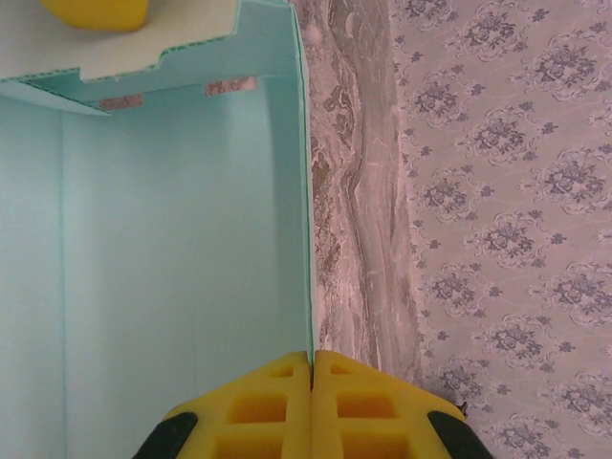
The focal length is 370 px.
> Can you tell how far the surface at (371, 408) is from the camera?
7.2 centimeters
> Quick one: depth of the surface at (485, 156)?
42.2 centimeters
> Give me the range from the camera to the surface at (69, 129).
15.1 centimeters
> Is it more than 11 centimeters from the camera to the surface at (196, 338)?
Yes
